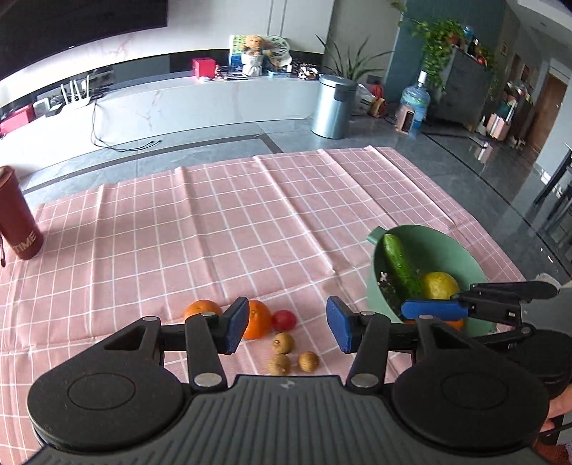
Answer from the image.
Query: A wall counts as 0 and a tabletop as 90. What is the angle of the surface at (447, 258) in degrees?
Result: 15
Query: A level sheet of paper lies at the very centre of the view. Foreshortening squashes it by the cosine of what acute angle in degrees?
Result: 46
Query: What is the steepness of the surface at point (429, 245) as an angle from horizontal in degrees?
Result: 74
